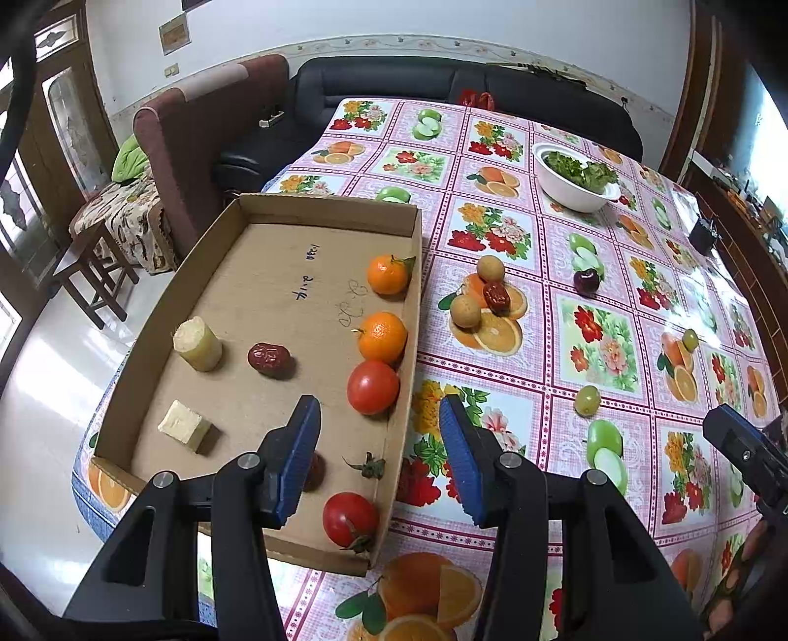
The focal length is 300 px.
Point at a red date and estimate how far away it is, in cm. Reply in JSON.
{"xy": [269, 359], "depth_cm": 20.0}
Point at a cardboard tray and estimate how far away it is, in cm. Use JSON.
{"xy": [207, 257], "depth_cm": 26.4}
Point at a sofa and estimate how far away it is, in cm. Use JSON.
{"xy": [443, 94], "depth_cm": 110.1}
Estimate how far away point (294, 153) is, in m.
1.176
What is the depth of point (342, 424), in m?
0.191
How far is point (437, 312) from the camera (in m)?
0.254
